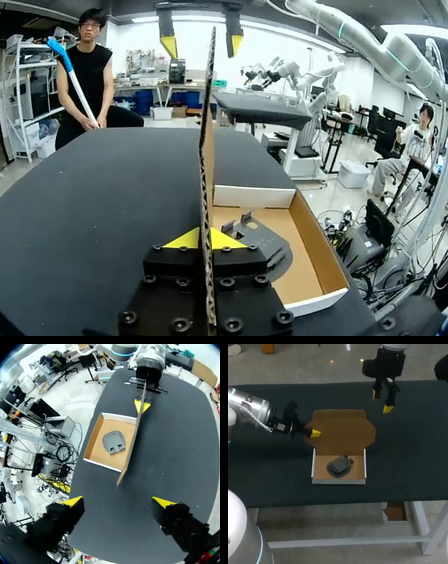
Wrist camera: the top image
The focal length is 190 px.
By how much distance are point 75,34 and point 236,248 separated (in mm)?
5467

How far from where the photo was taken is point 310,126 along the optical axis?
1905mm

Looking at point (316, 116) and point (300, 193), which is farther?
point (316, 116)

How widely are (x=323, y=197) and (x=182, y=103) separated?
3.801m

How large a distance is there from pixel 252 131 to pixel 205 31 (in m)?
3.959

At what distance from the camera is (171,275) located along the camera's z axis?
7.1 centimetres

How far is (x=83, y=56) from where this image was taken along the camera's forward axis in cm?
79.5

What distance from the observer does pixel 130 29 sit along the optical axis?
3.460m

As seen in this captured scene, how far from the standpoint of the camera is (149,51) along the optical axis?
12.707ft

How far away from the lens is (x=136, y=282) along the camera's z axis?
0.164m

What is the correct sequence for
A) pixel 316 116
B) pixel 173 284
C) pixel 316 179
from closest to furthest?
pixel 173 284, pixel 316 116, pixel 316 179

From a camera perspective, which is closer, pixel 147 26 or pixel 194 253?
pixel 194 253

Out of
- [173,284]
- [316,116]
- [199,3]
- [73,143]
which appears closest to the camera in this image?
[173,284]

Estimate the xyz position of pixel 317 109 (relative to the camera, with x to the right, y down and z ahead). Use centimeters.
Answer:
(100.9, -59.5, 174.6)

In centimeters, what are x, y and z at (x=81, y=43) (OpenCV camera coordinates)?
(-86.0, -77.9, 71.0)

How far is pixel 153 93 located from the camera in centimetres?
414.7

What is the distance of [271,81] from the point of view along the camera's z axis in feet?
4.550

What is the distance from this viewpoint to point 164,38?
0.650 ft

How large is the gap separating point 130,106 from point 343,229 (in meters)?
4.485

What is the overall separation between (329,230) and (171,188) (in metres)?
1.379

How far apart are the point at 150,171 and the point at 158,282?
0.345 metres

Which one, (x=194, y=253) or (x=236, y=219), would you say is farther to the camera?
(x=236, y=219)

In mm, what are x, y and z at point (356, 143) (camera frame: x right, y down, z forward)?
(3594, -622, 4122)
